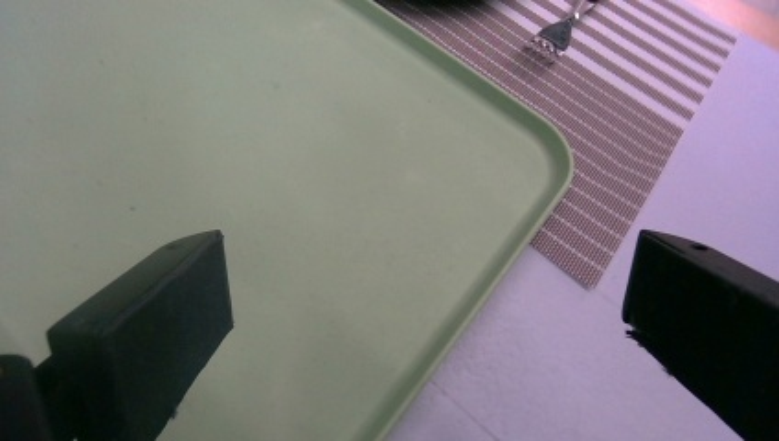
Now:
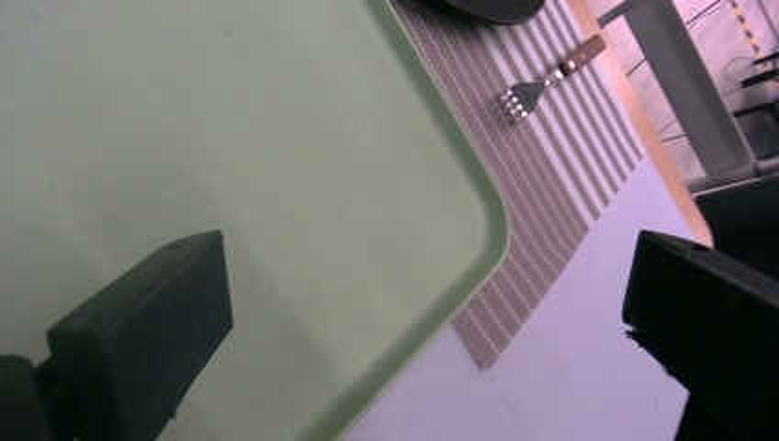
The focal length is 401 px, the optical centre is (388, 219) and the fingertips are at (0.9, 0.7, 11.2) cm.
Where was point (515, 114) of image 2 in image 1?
[550, 55]
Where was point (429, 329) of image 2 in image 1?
[507, 256]
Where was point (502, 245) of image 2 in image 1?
[567, 166]
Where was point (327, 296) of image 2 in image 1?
[405, 251]
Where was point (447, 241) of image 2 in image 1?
[508, 181]
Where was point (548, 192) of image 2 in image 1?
[614, 110]
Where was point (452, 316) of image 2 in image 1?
[527, 238]
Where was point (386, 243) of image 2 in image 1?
[448, 197]
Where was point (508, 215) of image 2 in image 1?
[563, 139]
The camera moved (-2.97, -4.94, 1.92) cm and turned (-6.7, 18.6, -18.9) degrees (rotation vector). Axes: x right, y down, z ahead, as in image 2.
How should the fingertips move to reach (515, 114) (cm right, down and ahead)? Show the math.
Same point in image 1: (550, 55)
Lens distortion: small
Without the rotation = (550, 55) rotated by (6.7, -18.6, 18.9) degrees = (466, 55)
Shift in y = 55 - 114 = -59 px
Pixels from centre = 55 - 219 = -164 px
Depth = (focal length * move down - pixels from centre * move ahead) / shift = (401 * (-4.94) - (-164) * 1.92) / (-59) = (-1980.94 - (-314.88)) / (-59) = -1666.06 / (-59) = 28.2 cm
Right of the camera = (x - centre x) * depth / focal length = (515 - 388) * 28.2 / 401 = 8.9 cm
Down from the camera = (y - centre y) * depth / focal length = (114 - 219) * 28.2 / 401 = -7.4 cm
From the fingertips = (right, down, depth) - fingertips = (8.9, -7.4, 28.2) - (0.9, 0.7, 11.2) = (8.0, -8.1, 17.0) cm
Between the fingers? no
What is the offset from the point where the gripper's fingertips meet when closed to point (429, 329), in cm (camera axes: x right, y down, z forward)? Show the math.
Same point in image 1: (507, 256)
Lens distortion: small
Without the rotation = (507, 256) rotated by (6.7, -18.6, 18.9) degrees = (365, 223)
Shift in y = 223 - 329 = -106 px
Pixels from centre = 223 - 219 = 4 px
Depth = (focal length * move down - pixels from centre * move ahead) / shift = (401 * (-4.94) - 4 * 1.92) / (-106) = (-1980.94 - 7.68) / (-106) = -1988.62 / (-106) = 18.8 cm
Right of the camera = (x - centre x) * depth / focal length = (429 - 388) * 18.8 / 401 = 1.9 cm
Down from the camera = (y - centre y) * depth / focal length = (329 - 219) * 18.8 / 401 = 5.2 cm
From the fingertips = (right, down, depth) - fingertips = (1.9, 5.2, 18.8) - (0.9, 0.7, 11.2) = (1.0, 4.5, 7.6) cm
Between the fingers? no
